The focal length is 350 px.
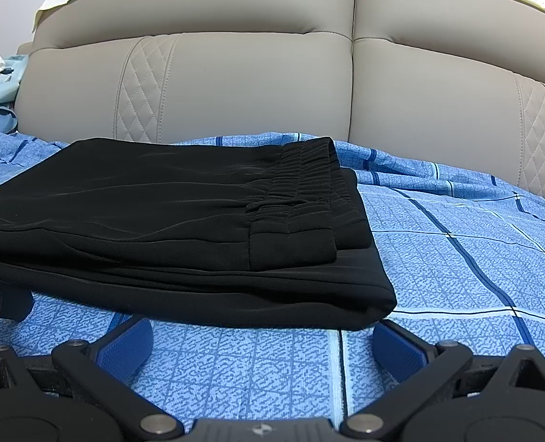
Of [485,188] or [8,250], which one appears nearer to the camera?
[8,250]

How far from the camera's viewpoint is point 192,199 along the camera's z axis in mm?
235

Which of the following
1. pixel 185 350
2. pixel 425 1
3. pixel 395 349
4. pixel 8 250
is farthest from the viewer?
pixel 425 1

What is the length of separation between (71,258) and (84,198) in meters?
0.081

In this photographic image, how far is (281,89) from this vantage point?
50.7 cm

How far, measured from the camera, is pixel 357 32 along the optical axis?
536 millimetres

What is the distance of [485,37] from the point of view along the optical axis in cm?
47.0

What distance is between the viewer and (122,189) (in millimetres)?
244

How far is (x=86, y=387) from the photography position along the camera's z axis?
2.47 inches

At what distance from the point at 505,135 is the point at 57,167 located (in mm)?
611

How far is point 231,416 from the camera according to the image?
11.4cm

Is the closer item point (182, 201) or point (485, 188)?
point (182, 201)

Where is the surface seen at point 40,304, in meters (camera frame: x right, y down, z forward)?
(-0.123, 0.043, 0.154)

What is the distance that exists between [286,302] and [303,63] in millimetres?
454

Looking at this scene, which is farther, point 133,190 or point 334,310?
point 133,190

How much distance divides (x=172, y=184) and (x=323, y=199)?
0.112 metres

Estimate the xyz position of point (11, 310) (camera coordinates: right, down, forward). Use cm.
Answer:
(-11.6, 3.9, 12.1)

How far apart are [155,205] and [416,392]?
19.8 cm

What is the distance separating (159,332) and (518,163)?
56.3 cm

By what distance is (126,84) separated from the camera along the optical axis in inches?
20.31

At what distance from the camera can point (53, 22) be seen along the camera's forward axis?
1.838ft

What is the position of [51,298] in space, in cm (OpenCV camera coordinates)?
(-11.8, 4.1, 15.8)

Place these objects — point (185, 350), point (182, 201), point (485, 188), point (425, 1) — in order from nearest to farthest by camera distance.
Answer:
point (185, 350) < point (182, 201) < point (485, 188) < point (425, 1)
